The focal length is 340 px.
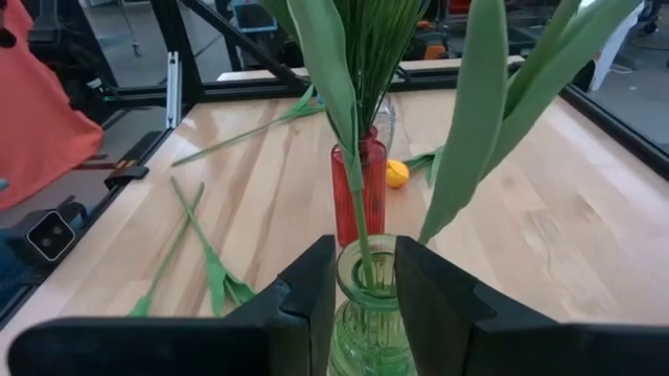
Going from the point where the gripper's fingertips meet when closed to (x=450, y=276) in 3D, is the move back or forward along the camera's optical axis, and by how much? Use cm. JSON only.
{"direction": "back", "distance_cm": 3.3}

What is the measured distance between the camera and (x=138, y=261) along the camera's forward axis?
0.370 metres

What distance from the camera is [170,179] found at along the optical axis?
493 millimetres

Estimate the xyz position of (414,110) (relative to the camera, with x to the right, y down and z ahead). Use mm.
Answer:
(142, -145, 616)

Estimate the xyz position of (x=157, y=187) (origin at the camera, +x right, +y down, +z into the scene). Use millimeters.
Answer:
(-255, -3, 479)

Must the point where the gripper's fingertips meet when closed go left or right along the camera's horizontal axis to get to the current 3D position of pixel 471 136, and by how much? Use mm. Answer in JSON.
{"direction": "right", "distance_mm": 31}

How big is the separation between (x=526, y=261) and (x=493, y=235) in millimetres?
42

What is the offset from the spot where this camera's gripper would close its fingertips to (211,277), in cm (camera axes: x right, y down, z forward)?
(-13.4, 6.8, 22.5)

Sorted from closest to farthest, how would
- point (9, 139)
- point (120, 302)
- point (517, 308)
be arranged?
point (517, 308)
point (120, 302)
point (9, 139)

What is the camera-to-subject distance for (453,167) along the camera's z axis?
11.4cm

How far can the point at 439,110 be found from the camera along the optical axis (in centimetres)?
60.9

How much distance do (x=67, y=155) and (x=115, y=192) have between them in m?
2.170

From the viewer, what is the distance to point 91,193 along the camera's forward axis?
1.874 meters

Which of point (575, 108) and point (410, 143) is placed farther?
point (575, 108)

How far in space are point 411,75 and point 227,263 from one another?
0.542 m

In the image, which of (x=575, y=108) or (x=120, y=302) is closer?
(x=120, y=302)

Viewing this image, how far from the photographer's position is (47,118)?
79.00 inches

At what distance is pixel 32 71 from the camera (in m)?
1.918

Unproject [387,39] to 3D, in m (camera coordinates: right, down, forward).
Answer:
(0.036, -0.108, 0.242)

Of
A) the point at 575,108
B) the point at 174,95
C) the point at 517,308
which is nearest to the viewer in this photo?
the point at 517,308

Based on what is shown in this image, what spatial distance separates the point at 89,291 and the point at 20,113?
2199mm

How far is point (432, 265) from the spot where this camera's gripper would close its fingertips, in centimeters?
3.0

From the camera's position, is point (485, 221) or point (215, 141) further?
point (215, 141)

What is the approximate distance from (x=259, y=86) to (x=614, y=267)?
66.1 centimetres

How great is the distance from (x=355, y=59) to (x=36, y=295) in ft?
1.291

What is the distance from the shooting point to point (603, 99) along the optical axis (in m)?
2.379

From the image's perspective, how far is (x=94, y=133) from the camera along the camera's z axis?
7.603ft
